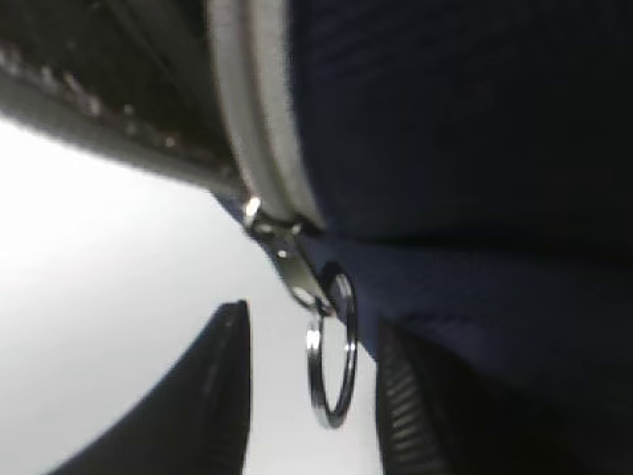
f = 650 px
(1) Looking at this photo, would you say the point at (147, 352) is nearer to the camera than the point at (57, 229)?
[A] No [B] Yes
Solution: B
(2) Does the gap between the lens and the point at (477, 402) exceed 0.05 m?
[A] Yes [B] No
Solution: A
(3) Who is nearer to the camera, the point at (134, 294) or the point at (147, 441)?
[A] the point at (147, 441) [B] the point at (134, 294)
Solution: A
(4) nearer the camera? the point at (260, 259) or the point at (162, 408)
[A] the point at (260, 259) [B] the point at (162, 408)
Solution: B
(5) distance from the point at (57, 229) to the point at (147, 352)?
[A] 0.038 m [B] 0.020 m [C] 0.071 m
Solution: C
